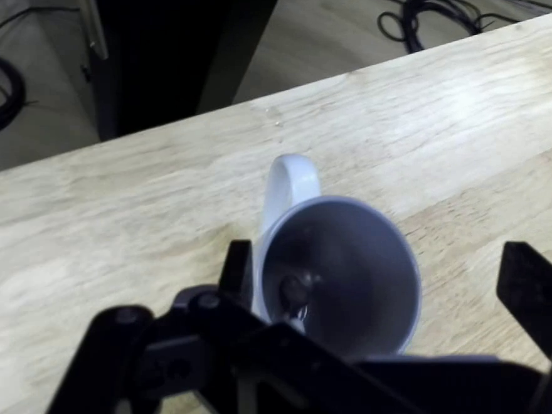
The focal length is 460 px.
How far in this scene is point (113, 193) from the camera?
1.039 ft

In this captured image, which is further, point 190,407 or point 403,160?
point 403,160

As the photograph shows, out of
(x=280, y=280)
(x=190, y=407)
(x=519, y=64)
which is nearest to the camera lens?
(x=280, y=280)

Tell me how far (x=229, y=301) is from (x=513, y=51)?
0.488m

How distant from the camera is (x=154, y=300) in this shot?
0.306m

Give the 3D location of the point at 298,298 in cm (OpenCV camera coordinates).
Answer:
(1.2, 4.8, 23.8)

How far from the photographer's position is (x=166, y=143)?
33.7 cm

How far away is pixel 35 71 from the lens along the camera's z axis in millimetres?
1002

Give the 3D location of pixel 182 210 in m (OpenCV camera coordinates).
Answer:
(-0.066, 0.002, 0.327)

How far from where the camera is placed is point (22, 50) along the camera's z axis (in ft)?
3.298

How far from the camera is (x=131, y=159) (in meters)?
0.326

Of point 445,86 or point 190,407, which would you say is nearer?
point 190,407

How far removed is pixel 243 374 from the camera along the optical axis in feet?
0.314

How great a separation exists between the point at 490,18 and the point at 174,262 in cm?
155.3

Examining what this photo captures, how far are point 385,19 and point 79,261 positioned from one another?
50.59 inches

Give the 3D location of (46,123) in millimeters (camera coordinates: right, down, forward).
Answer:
(-479, -176, 981)

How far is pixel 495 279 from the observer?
0.393m

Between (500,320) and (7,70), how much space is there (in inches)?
40.25

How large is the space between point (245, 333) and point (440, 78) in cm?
40.6

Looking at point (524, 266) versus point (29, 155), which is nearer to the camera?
point (524, 266)

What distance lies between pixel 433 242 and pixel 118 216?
25.1cm

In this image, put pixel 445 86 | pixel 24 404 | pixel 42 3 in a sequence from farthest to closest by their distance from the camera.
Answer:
pixel 42 3
pixel 445 86
pixel 24 404

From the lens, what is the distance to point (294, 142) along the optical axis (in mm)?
370
